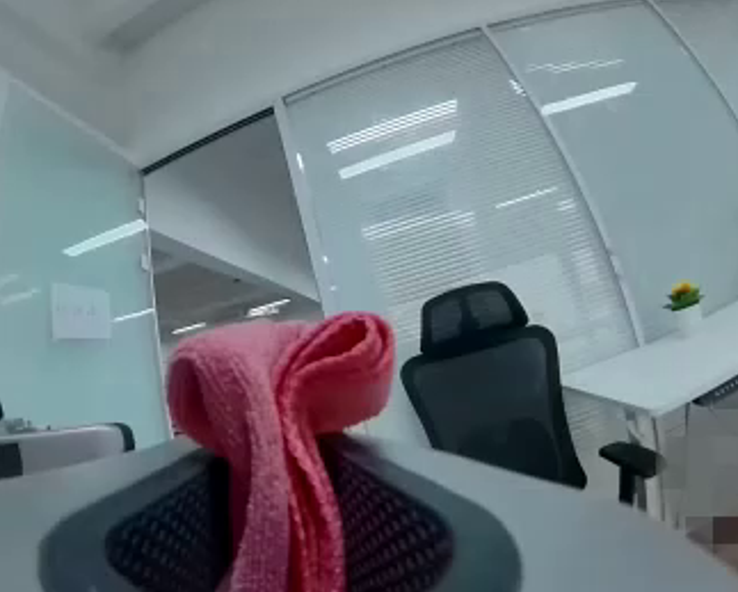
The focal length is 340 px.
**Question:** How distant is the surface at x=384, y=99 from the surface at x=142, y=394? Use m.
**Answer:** The segment joining the surface at x=142, y=394 and the surface at x=384, y=99 has a length of 1.790 metres.

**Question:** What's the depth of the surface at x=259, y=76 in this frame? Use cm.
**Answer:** The range from the camera to the surface at x=259, y=76 is 157.8 centimetres.

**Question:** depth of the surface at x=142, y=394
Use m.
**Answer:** The estimated depth of the surface at x=142, y=394 from the camera is 1.315 metres.

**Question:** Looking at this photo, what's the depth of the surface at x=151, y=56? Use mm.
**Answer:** The range from the camera to the surface at x=151, y=56 is 1766 millimetres.

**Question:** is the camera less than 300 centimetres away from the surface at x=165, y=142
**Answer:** Yes

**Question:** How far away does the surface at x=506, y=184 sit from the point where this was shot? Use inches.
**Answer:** The estimated depth of the surface at x=506, y=184 from the camera is 53.9 inches.

